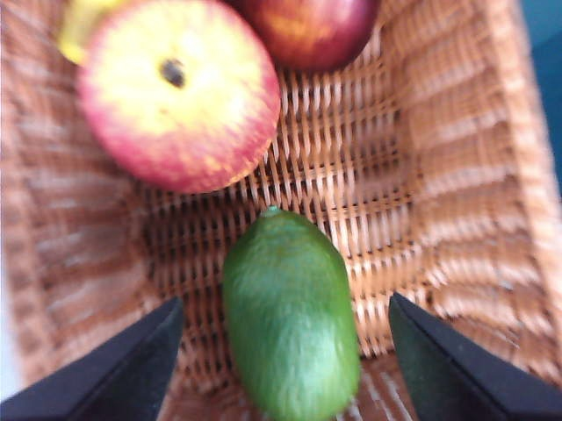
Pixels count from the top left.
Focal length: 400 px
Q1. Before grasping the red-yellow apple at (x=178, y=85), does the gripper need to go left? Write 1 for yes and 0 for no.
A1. 1

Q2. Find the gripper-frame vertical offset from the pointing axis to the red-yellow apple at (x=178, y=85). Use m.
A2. 0.06 up

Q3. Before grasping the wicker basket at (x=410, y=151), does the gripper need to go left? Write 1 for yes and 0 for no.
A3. 0

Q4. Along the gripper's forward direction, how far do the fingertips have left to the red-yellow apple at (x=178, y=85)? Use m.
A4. 0.03

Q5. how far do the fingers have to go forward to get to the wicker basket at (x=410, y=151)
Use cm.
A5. 9

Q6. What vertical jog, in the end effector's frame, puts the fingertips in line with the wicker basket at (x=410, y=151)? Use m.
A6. 0.03 up

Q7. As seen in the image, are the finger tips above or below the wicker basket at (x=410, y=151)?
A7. below

